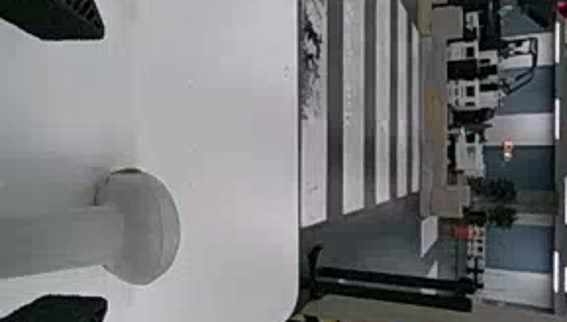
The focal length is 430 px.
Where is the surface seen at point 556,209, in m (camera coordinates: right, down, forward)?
(8.038, 1.424, 12.827)

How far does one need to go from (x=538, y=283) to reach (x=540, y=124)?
4.86m

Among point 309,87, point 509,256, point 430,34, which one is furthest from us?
point 509,256

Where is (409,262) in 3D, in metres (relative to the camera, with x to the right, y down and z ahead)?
(1.596, 1.292, 5.489)

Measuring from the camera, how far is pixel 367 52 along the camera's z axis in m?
3.71

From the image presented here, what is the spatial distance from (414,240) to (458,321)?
12.116 ft

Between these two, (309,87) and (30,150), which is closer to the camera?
(30,150)

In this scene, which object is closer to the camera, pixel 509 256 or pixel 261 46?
pixel 261 46

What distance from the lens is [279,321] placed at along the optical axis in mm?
529

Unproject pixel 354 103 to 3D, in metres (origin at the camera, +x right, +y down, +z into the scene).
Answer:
(0.548, -0.452, 3.361)

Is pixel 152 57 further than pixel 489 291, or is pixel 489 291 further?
pixel 489 291

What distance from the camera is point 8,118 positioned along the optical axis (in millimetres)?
228

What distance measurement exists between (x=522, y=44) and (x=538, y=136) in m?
3.79

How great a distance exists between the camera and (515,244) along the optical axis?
44.525 feet

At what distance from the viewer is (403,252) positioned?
16.840 ft

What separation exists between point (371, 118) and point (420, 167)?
279.4cm

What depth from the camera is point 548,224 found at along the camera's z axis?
13156 millimetres

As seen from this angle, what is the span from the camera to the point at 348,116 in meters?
3.23

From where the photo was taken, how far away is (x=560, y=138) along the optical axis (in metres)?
12.48

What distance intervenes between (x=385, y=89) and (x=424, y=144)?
96.86 inches

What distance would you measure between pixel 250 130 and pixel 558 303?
14429 mm

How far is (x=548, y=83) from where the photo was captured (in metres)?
13.30

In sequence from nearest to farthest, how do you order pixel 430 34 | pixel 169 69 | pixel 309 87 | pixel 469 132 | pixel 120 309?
pixel 120 309 < pixel 169 69 < pixel 309 87 < pixel 430 34 < pixel 469 132
